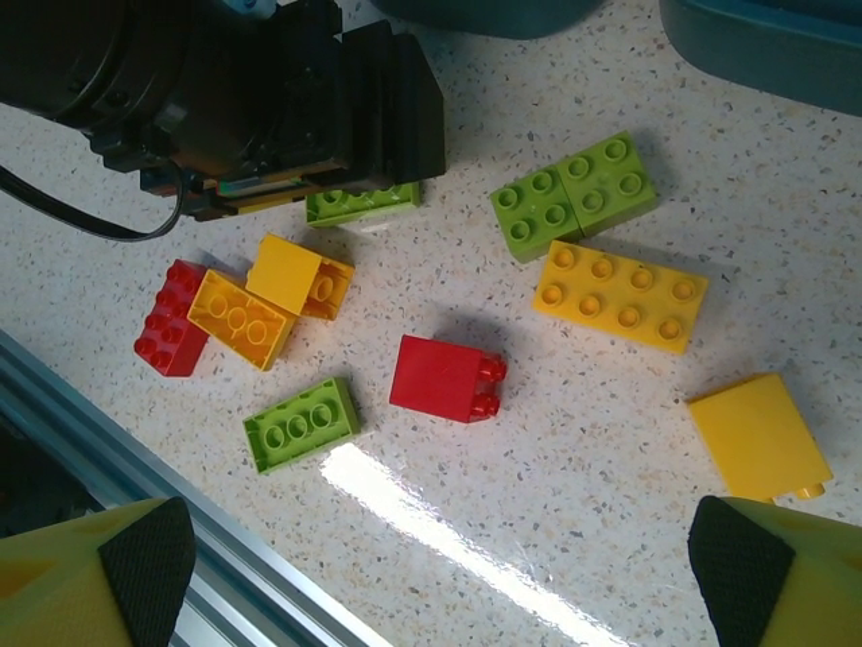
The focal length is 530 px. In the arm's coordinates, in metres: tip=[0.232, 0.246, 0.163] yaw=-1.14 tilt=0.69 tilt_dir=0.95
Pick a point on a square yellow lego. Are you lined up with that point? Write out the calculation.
Square yellow lego: pixel (761, 445)
Where the gripper would land if it went straight down: (568, 445)
Gap right in the picture: about 0.070 m
Gap up in the picture: about 0.004 m
Picture right, in the arm's axes = (cos(yaw), sin(yaw)) = (cos(-1.14), sin(-1.14)) = (0.418, -0.909)
Picture up, in the arm's axes = (-sin(yaw), cos(yaw)) = (0.909, 0.418)
Move = gap right * picture right + gap up * picture up = 0.070 * (0.418, -0.909) + 0.004 * (0.909, 0.418) = (0.033, -0.062) m
New position = tip + move = (0.232, 0.246) + (0.033, -0.062) = (0.265, 0.184) m
Length of the move = sqrt(0.033^2 + (-0.062)^2) = 0.070 m
Lined up (within 0.02 m)? 0.070 >= 0.02, so no
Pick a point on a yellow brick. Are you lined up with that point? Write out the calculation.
Yellow brick: pixel (617, 295)
Where the gripper would land if it went straight down: (568, 445)
Gap right in the picture: about 0.025 m
Gap up in the picture: about 0.061 m
Picture right, in the arm's axes = (cos(yaw), sin(yaw)) = (cos(-1.14), sin(-1.14)) = (0.418, -0.909)
Picture up, in the arm's axes = (-sin(yaw), cos(yaw)) = (0.909, 0.418)
Move = gap right * picture right + gap up * picture up = 0.025 * (0.418, -0.909) + 0.061 * (0.909, 0.418) = (0.066, 0.003) m
New position = tip + move = (0.232, 0.246) + (0.066, 0.003) = (0.298, 0.249) m
Length of the move = sqrt(0.066^2 + 0.003^2) = 0.066 m
Lined up (within 0.02 m)? 0.066 >= 0.02, so no
